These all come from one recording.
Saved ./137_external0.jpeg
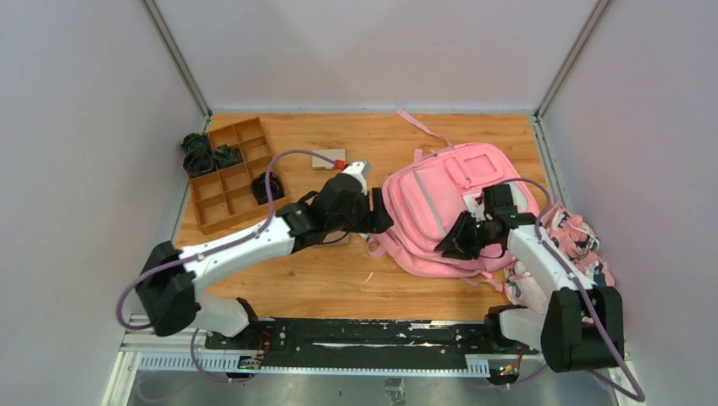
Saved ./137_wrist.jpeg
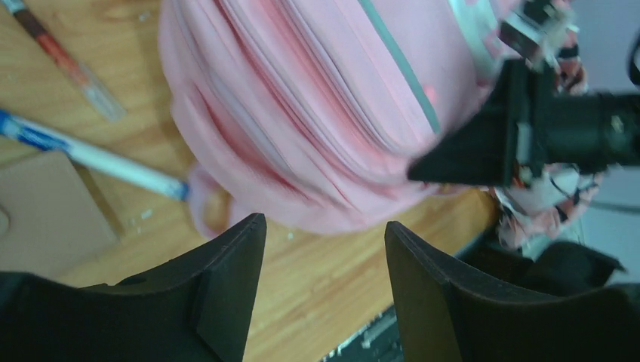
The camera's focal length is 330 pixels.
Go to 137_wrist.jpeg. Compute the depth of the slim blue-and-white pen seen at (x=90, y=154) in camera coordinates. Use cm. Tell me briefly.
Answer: Depth: 22.3 centimeters.
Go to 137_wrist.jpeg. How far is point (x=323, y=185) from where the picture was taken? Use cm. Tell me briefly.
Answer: About 24.8 centimeters.
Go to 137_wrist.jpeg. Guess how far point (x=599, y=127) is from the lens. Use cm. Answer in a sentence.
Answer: That's 22.3 centimeters.
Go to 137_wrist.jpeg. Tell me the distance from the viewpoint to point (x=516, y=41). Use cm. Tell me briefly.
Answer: Approximately 25.6 centimeters.
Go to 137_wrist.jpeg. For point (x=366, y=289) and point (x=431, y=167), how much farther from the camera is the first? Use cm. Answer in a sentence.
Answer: Depth difference is 8.7 centimeters.
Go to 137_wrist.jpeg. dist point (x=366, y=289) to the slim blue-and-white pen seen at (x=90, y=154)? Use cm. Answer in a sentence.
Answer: That's roughly 28.8 centimeters.
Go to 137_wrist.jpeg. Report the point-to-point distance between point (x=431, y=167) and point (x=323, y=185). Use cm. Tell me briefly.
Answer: Roughly 9.8 centimeters.
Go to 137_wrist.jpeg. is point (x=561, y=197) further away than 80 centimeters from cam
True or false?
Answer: false
